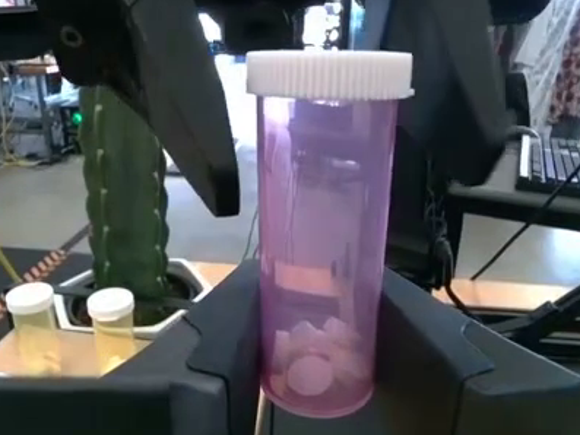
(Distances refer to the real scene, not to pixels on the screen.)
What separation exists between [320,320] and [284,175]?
2.6cm

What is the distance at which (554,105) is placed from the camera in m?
4.667

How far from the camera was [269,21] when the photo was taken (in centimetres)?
14.9

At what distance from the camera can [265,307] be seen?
0.088 meters

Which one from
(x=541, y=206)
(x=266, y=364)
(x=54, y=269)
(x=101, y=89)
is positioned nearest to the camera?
(x=266, y=364)

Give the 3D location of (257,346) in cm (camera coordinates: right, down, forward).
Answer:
(-0.6, 2.4, 9.0)

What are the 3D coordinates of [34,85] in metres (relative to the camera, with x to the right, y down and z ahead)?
(-2.406, -1.242, 4.261)

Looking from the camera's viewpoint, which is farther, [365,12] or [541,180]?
[541,180]

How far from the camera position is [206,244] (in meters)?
2.840

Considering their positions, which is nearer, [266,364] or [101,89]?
[266,364]

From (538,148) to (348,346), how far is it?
1.281 meters

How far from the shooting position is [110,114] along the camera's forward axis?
13.91 inches

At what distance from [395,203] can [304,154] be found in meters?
0.485

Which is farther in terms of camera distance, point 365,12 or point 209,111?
point 365,12

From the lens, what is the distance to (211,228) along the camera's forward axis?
3.053m

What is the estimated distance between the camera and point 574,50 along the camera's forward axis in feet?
14.670

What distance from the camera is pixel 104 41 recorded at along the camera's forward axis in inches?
4.45

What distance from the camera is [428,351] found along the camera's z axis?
6.9cm

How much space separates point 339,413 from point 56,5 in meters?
0.109

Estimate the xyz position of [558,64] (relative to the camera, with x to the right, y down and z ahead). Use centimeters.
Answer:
(254.0, -144.9, 455.9)

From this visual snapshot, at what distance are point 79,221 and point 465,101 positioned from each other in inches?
129.49

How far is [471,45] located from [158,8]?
57 mm

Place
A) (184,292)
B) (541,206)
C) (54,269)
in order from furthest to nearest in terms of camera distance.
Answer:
(54,269)
(541,206)
(184,292)
